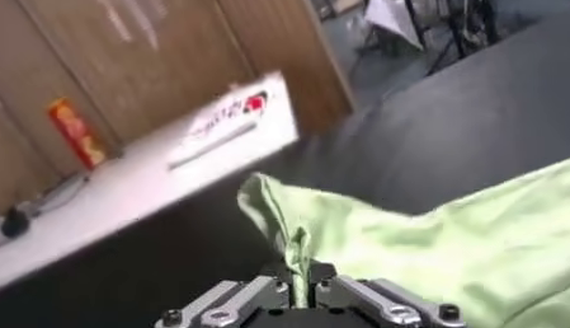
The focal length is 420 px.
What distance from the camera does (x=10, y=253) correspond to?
2.859 ft

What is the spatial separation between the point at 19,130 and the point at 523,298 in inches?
57.24

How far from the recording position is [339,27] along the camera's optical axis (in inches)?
206.17

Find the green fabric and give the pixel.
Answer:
(297,259)

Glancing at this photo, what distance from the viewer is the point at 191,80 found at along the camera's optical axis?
4.390ft

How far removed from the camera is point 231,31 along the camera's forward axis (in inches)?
52.06

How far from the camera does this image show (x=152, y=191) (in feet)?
2.504

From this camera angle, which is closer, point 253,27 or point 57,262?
point 57,262

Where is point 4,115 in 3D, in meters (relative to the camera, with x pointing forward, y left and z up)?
(1.283, 0.875, 0.152)

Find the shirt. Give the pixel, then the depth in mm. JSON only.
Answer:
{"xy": [535, 240], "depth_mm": 275}

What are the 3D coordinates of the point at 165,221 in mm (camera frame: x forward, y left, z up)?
(602, 173, -84)

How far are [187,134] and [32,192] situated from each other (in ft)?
2.588

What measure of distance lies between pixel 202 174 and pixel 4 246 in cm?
58.3

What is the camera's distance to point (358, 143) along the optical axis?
517 mm

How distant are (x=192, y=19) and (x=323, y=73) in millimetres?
490

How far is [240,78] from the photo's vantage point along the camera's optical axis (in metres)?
1.371

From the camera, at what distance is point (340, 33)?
497.3 cm

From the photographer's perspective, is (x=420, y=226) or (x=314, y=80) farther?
(x=314, y=80)

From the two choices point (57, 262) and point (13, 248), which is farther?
point (13, 248)
